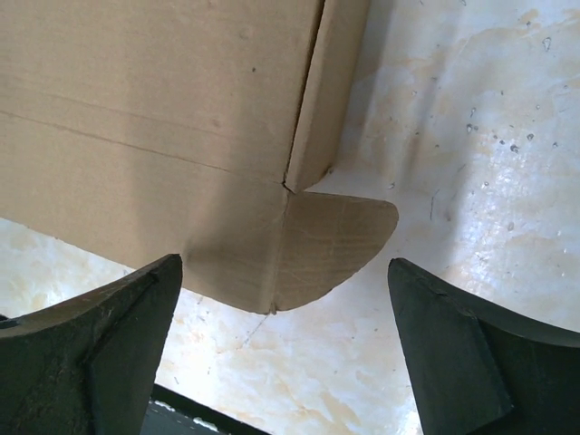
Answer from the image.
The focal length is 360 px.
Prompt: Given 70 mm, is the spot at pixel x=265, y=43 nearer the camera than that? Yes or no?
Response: no

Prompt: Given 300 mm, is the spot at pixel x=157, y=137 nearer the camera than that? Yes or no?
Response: yes

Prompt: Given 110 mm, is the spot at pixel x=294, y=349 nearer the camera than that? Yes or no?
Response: no

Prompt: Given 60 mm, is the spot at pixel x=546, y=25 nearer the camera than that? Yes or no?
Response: no

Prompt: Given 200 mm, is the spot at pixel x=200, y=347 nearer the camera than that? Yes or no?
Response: no

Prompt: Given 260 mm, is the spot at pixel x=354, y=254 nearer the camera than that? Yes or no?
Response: yes

